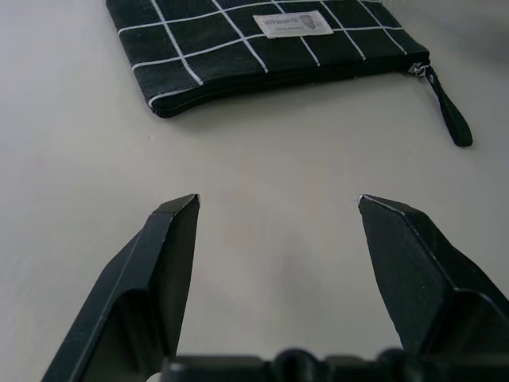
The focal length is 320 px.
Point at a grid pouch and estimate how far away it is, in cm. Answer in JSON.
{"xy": [195, 52], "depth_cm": 20.1}
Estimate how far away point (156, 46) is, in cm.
20.0
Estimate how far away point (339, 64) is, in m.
0.226
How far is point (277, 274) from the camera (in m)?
0.137
